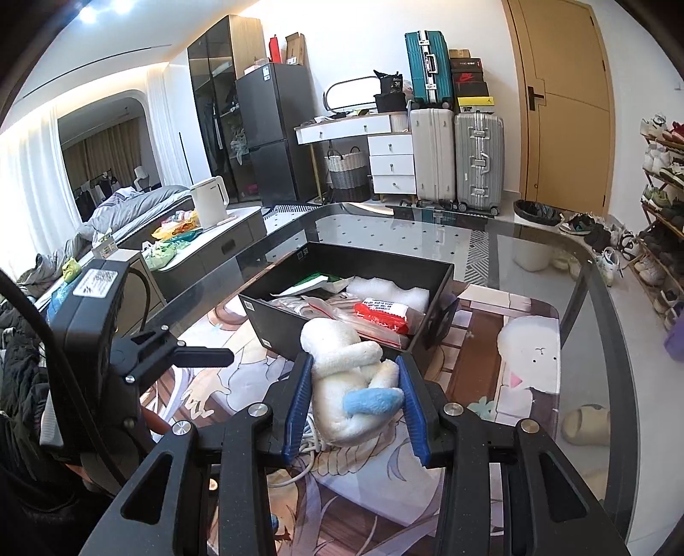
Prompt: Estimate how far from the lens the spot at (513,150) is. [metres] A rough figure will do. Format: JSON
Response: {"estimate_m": 1.7}

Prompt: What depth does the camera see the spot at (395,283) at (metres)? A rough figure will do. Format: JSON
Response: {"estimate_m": 0.3}

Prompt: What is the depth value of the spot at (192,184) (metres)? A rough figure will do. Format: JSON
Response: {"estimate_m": 2.8}

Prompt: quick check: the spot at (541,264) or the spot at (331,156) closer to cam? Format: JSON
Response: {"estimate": "spot at (541,264)"}

